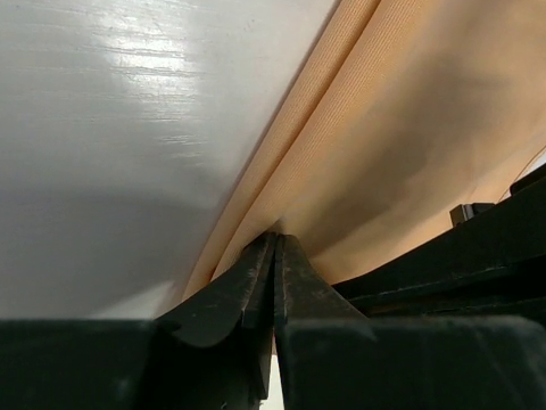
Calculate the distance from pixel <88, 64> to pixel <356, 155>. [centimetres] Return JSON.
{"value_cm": 9.2}

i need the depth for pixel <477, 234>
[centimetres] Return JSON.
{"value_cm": 12.1}

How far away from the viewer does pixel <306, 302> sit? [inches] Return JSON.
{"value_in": 3.4}

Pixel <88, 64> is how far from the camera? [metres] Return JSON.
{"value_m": 0.082}

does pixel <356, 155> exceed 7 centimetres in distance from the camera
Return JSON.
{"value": true}

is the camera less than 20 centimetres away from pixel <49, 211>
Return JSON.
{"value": true}

